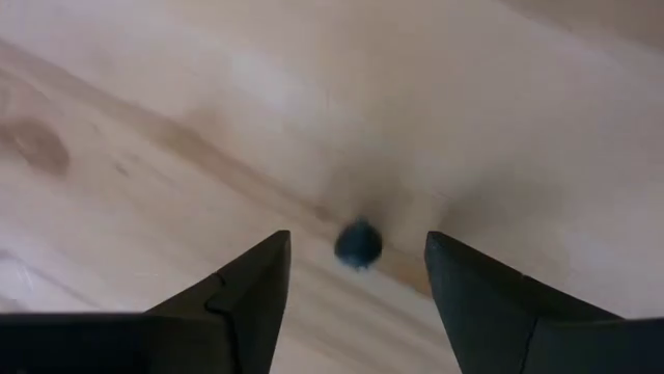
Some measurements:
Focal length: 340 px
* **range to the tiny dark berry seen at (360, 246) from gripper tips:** 0.003 m.
